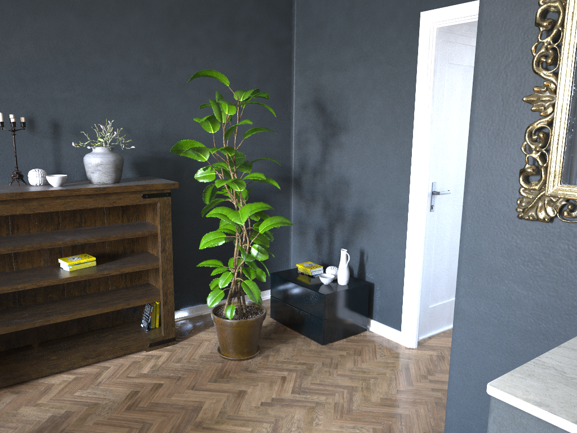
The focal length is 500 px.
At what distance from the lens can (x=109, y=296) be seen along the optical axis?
348cm

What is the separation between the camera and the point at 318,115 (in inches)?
164

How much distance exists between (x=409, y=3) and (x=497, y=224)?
84.2 inches

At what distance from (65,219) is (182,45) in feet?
4.96

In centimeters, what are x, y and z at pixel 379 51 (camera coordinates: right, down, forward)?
(65, -123, 356)

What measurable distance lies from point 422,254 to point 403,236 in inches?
7.7

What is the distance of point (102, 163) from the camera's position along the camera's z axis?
3126 millimetres

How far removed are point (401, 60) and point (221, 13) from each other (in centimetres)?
145

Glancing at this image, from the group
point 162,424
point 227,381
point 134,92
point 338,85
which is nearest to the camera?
point 162,424

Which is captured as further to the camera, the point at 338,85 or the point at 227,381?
the point at 338,85

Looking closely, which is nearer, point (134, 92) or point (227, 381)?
point (227, 381)

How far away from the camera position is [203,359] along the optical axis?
3357 mm

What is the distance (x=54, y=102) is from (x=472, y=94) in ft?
8.66

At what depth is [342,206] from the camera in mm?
4036

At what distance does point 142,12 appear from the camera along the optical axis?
348cm

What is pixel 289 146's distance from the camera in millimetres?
4442

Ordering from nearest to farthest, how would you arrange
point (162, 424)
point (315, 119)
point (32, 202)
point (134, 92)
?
point (162, 424) < point (32, 202) < point (134, 92) < point (315, 119)

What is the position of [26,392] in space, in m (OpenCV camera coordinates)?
(-1.54, 0.98, 2.93)

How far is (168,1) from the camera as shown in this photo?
141 inches

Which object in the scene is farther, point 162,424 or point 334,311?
point 334,311

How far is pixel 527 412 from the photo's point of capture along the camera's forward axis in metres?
1.08

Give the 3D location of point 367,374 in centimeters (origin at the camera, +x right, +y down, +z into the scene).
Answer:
(50, 96, 319)

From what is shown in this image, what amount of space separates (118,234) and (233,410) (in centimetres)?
134
